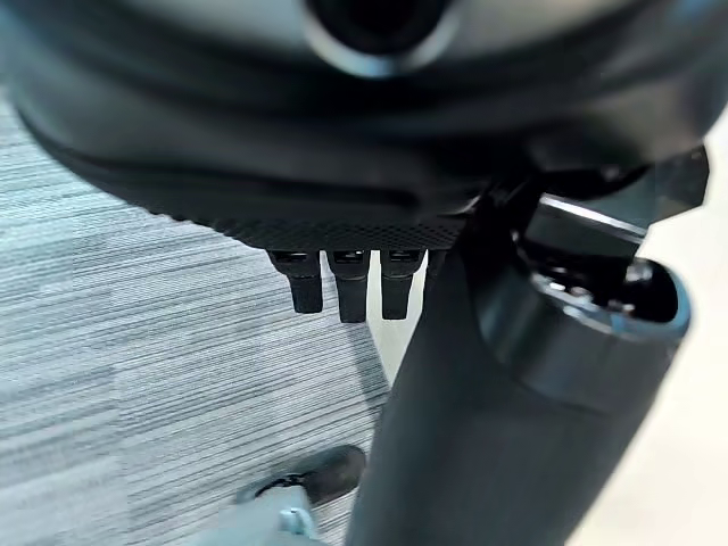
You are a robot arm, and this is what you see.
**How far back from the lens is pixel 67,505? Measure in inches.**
Around 19.6 inches

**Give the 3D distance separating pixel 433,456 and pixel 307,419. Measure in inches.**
Around 22.0 inches

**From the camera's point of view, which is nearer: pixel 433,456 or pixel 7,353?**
Pixel 433,456

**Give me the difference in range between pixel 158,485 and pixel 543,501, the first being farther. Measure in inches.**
Around 18.0 inches

